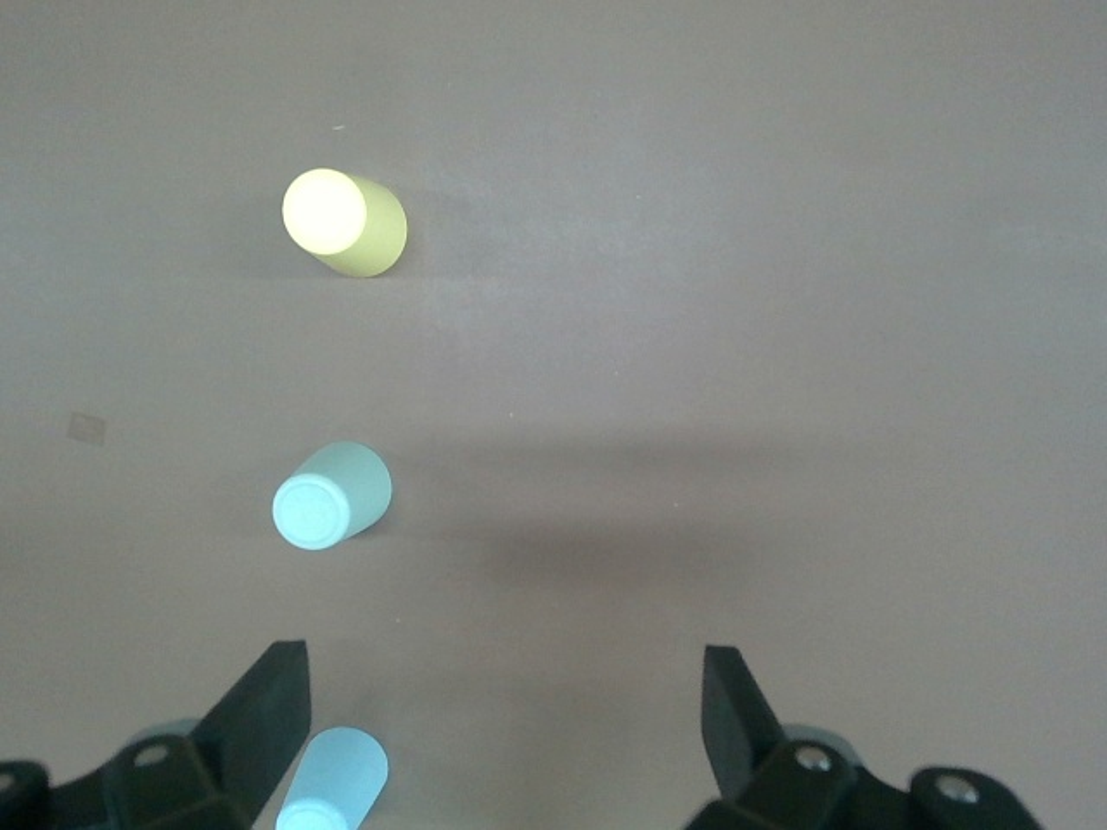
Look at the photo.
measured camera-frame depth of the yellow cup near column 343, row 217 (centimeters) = 44.5
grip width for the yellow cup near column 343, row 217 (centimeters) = 6.4
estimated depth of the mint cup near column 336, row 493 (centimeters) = 47.4
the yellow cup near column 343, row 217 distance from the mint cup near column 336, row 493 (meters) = 0.191
